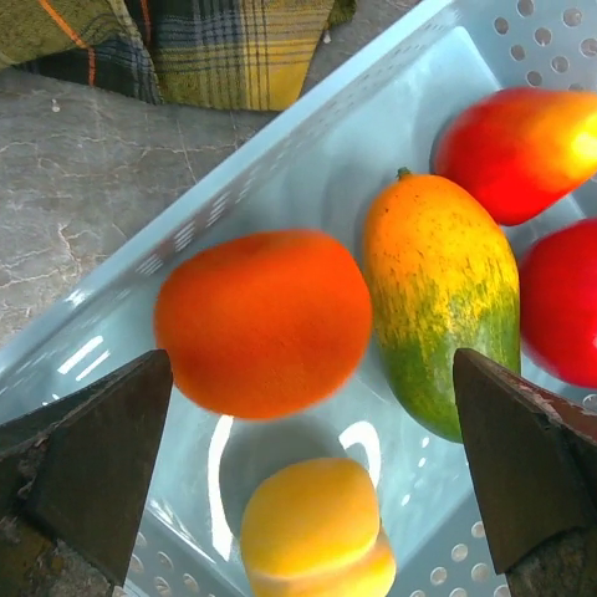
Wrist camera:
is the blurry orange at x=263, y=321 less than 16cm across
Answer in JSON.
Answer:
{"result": true}
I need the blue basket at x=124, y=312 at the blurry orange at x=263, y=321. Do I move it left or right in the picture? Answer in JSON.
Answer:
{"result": "right"}
